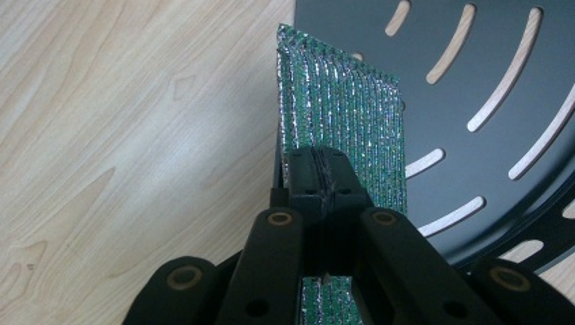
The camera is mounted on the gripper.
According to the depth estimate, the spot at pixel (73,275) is 20 cm from the camera.
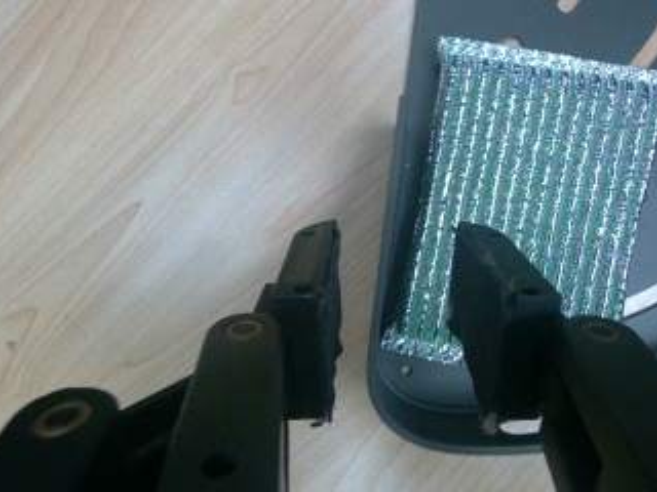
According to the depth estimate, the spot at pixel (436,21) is 19 cm from the camera.
